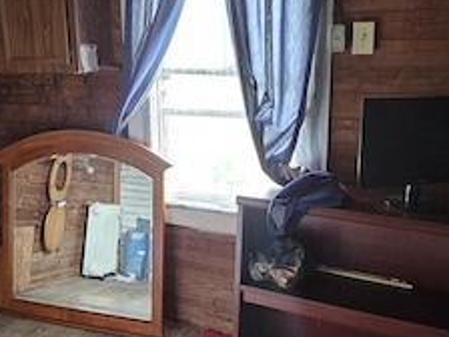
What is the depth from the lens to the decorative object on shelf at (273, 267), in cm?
207.6
